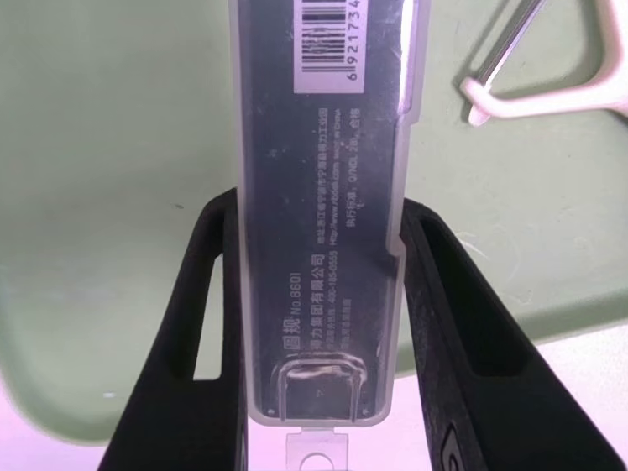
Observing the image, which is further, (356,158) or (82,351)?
(82,351)

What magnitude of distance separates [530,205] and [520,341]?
124 millimetres

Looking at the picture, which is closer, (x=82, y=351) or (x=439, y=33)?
(x=439, y=33)

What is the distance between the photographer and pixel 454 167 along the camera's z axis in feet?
0.69

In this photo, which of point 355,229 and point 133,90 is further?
point 133,90

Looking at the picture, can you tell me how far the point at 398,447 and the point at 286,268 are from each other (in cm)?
13.5

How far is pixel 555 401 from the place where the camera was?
91 millimetres

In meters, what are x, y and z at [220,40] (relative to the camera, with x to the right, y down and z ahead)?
(-0.034, -0.071, 0.195)

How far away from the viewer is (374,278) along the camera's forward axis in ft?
0.47

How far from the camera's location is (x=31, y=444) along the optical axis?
23.1 centimetres

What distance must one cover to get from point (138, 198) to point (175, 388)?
0.412ft

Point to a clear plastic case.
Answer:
(321, 136)

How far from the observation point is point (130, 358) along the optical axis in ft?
0.73

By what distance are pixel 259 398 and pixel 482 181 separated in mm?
119

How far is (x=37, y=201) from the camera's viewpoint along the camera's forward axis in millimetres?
205

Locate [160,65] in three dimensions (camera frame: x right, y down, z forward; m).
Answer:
(-0.057, -0.063, 0.196)

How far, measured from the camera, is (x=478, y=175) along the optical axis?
0.694ft

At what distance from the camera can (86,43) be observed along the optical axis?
0.19 metres
